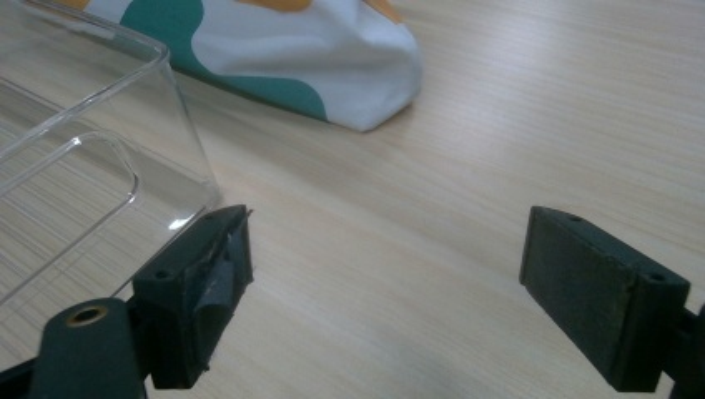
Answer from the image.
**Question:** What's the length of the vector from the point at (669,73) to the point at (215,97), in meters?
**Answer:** 0.326

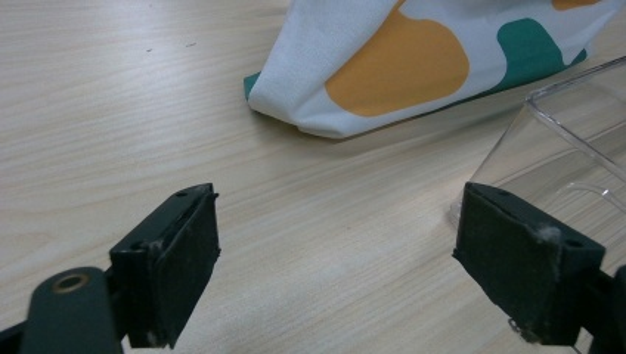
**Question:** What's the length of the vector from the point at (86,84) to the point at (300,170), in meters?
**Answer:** 0.166

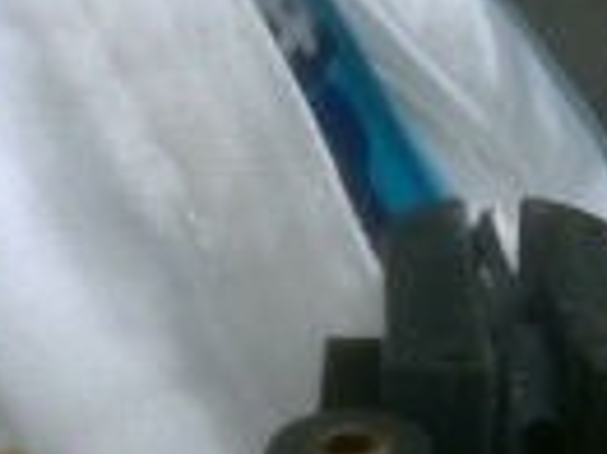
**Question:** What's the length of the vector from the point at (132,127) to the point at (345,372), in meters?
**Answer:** 0.060

